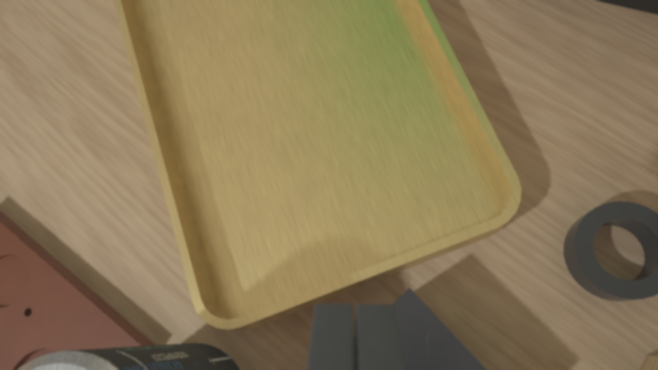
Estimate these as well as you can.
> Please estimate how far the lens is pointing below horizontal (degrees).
72
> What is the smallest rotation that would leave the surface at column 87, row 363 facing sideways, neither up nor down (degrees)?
46
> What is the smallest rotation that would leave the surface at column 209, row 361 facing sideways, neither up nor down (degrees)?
0
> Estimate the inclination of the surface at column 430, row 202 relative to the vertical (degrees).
90
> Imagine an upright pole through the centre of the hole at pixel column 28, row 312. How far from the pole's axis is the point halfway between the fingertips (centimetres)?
21
